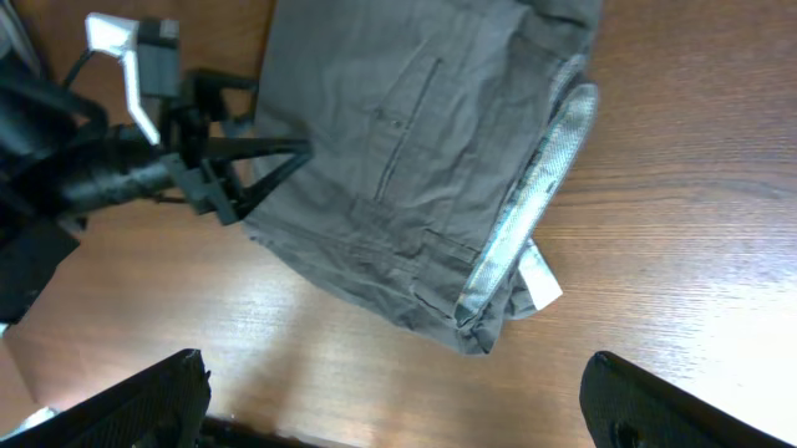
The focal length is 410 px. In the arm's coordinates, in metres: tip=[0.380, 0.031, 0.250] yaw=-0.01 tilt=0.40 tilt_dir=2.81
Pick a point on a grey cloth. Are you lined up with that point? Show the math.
Grey cloth: at (436, 93)
Going straight down, the gripper lands at: (515, 181)
Gap right in the picture ≈ -0.070 m
Gap up in the picture ≈ 0.063 m
Picture right, in the arm's axes = (cos(yaw), sin(yaw)) = (cos(-0.01), sin(-0.01)) = (1.000, -0.010)
Picture up, in the arm's axes = (-sin(yaw), cos(yaw)) = (0.010, 1.000)
Move = gap right · picture right + gap up · picture up = -0.070 · (1.000, -0.010) + 0.063 · (0.010, 1.000) = (-0.069, 0.064) m
Target = tip + move = (0.380, 0.031) + (-0.069, 0.064) = (0.311, 0.095) m
Length of the move = √((-0.069)² + 0.064²) = 0.094 m
Lined up (within 0.02 m)? 0.094 ≥ 0.02, so no
